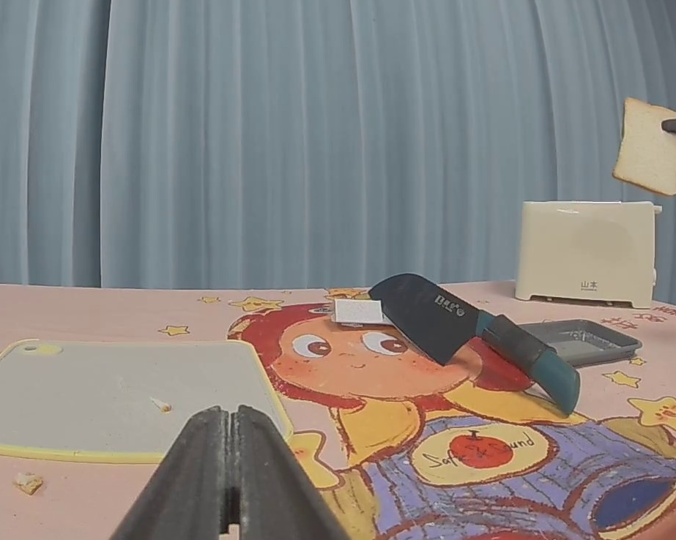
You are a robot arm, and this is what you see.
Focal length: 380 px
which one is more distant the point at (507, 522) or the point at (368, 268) The point at (368, 268).
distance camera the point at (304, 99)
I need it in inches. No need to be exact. Approx. 43 inches.
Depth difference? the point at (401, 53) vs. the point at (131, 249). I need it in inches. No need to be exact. Approx. 7 inches.
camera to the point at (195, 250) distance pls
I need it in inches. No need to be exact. Approx. 44 inches.
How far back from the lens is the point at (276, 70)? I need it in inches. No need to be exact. Approx. 42 inches.
